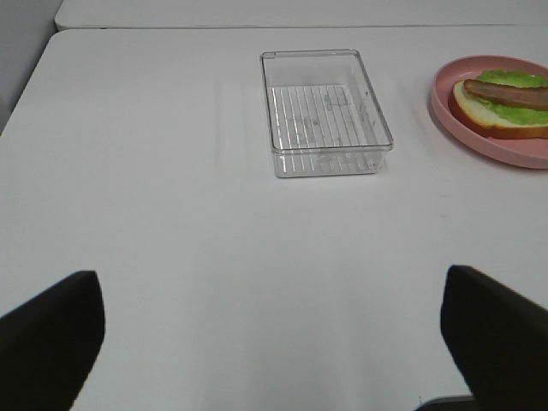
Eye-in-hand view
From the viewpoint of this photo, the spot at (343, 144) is 52.5 cm away.
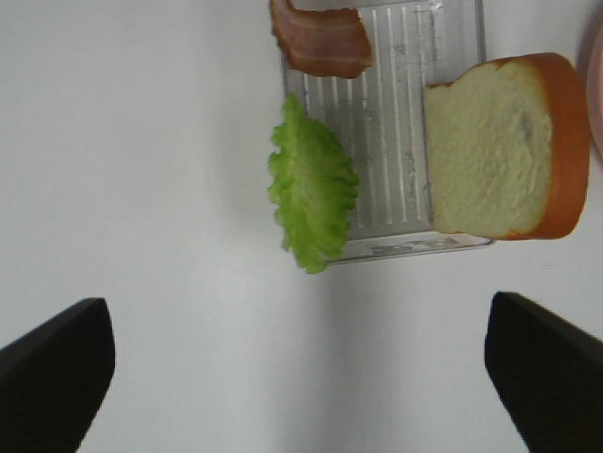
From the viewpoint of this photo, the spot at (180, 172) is 35.1 cm away.
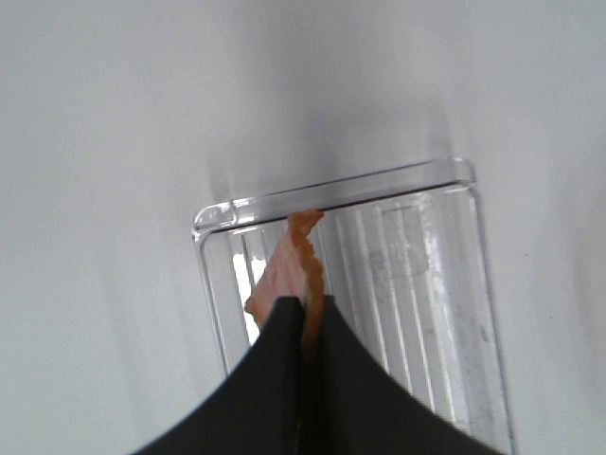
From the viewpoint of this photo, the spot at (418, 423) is 6.6 cm away.
